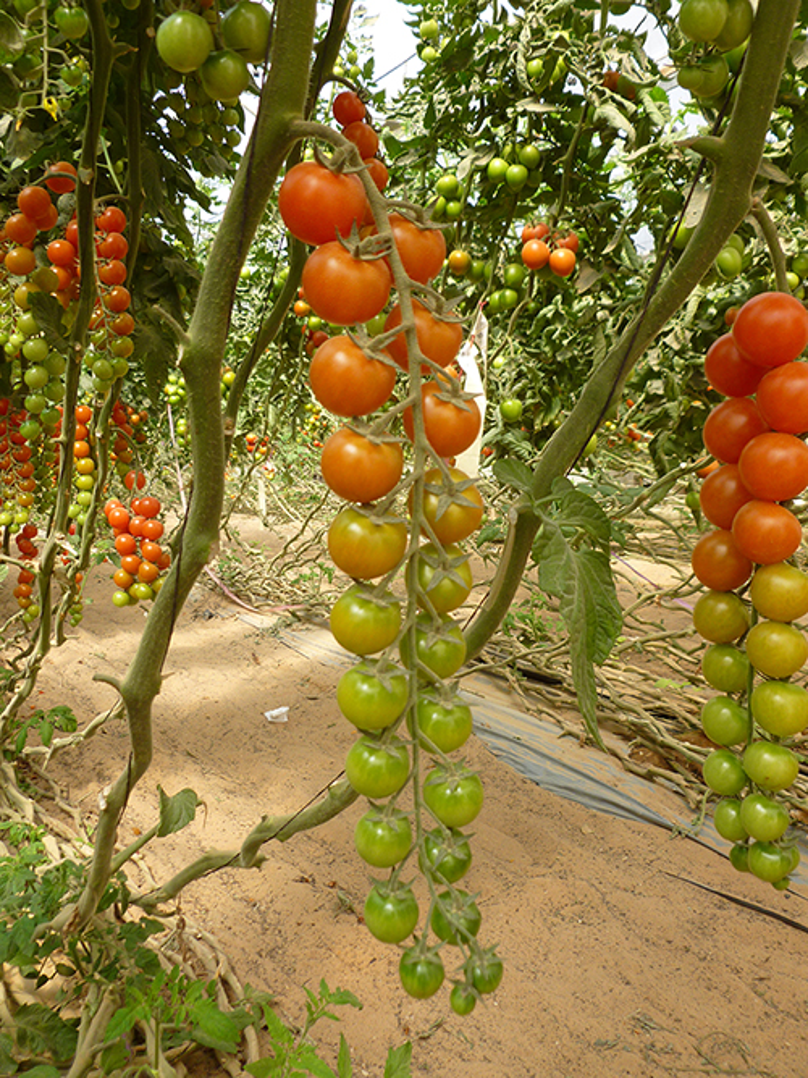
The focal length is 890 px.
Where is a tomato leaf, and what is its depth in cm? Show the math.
Pixel: (582, 592)
Opposite edges: (572, 488), (598, 744)
Span in the image = √((598 − 572)² + (744 − 488)²) = 257 px
Actual span ≈ 11.8 cm
Distance from the camera = focal length × actual span ÷ span in the image = 890 × 11.8 ÷ 257 = 40.9 cm
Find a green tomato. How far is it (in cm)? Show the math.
Pixel: (372, 695)
Opposite edges: (340, 708), (406, 681)
Span in the image = √((406 − 340)² + (708 − 681)²) = 71 px
Actual span ≈ 2.7 cm
Distance from the camera = focal length × actual span ÷ span in the image = 890 × 2.7 ÷ 71 = 33.8 cm
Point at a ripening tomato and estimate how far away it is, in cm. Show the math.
Pixel: (349, 378)
Opposite edges: (312, 357), (388, 398)
Span in the image = √((388 − 312)² + (398 − 357)²) = 86 px
Actual span ≈ 3.2 cm
Distance from the camera = focal length × actual span ÷ span in the image = 890 × 3.2 ÷ 86 = 33.1 cm
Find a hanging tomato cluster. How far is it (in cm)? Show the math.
Pixel: (377, 553)
Opposite edges: (345, 94), (461, 1012)
Span in the image = √((461 − 345)² + (1012 − 94)²) = 925 px
Actual span ≈ 35.2 cm
Distance from the camera = focal length × actual span ÷ span in the image = 890 × 35.2 ÷ 925 = 33.9 cm
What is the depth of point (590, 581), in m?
0.409
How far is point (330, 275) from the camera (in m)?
0.327
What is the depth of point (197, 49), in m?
0.354
